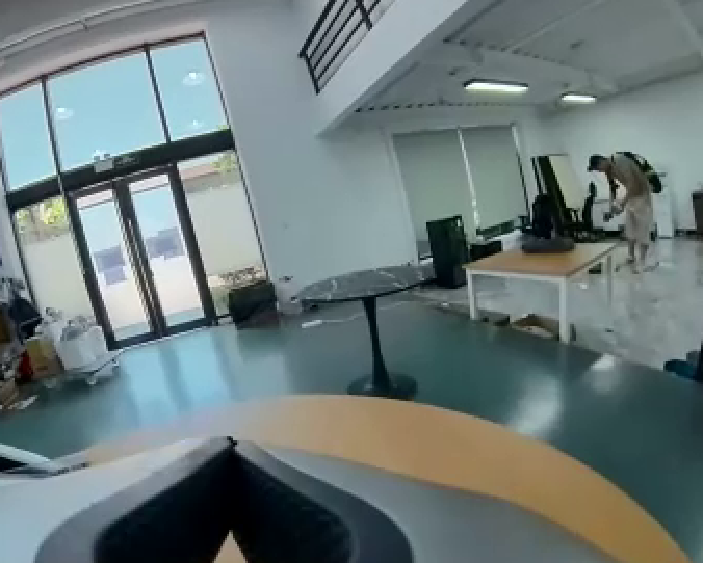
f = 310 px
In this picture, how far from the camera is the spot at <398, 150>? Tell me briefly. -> About 4.81 meters.
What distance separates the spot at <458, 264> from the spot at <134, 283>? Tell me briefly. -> Roughly 4.55 meters.
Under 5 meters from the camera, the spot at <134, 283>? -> Yes
